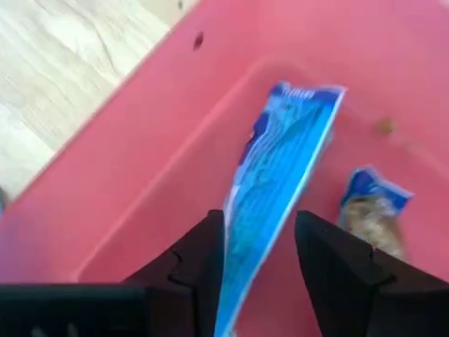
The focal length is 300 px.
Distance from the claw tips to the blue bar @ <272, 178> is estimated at 0.018 m.
